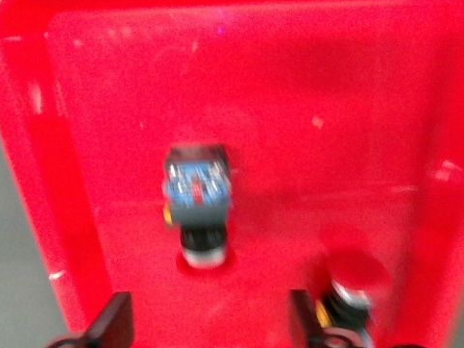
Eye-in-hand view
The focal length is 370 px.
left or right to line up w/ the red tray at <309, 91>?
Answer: right
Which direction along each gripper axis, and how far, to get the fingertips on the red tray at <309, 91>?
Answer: 52 mm right, 109 mm up, 56 mm forward
